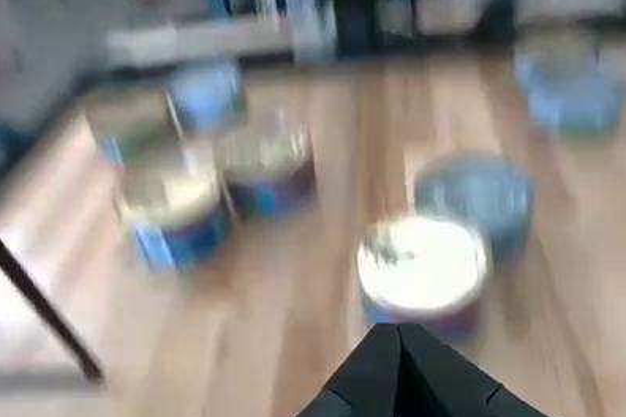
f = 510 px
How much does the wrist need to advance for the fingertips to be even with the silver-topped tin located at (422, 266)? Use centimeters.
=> 19.3 centimetres
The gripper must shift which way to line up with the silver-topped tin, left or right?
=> right
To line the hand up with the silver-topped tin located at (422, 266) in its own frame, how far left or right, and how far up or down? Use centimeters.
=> right: 3.0 centimetres, down: 5.4 centimetres
